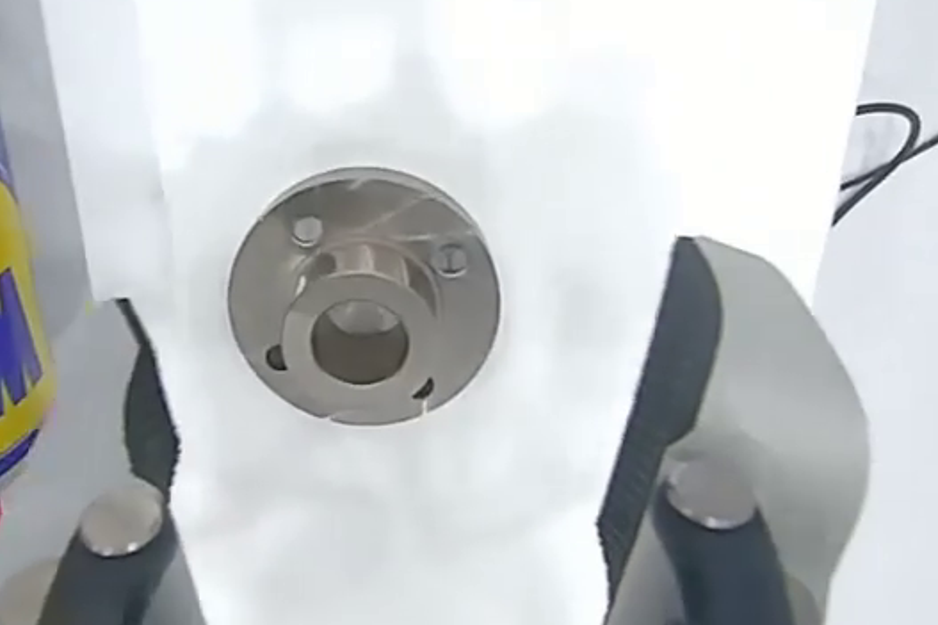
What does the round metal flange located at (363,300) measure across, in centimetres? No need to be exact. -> 6 cm
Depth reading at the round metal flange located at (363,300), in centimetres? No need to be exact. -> 17 cm
